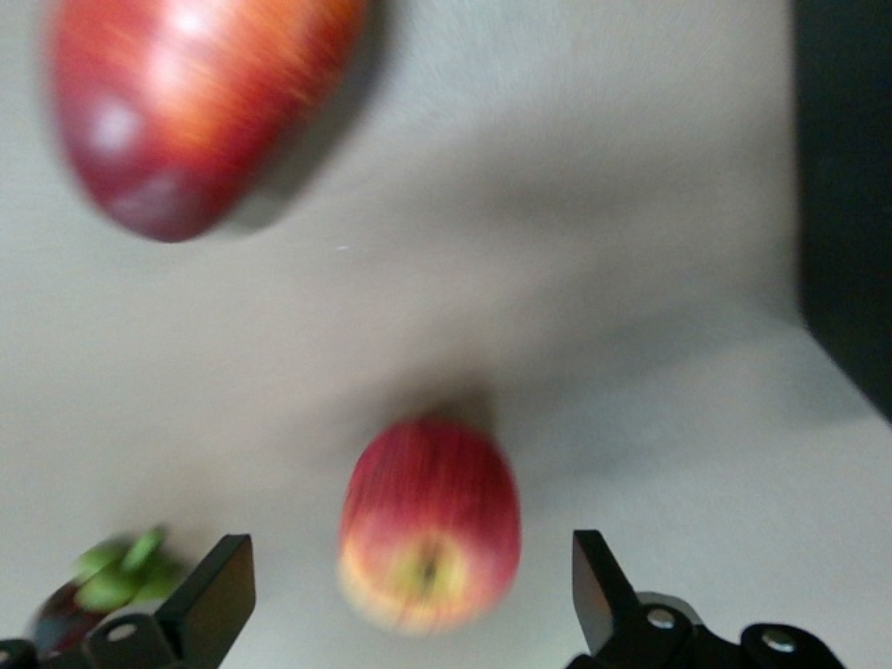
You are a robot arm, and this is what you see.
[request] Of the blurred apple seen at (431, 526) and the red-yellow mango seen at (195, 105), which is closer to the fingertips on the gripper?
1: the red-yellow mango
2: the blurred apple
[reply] 2
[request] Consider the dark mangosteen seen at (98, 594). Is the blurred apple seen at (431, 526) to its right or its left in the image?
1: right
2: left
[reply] 1
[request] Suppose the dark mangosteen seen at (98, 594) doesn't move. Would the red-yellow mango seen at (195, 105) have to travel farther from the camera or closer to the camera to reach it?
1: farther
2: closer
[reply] 1
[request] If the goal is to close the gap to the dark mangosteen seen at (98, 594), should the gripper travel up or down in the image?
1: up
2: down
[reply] 2
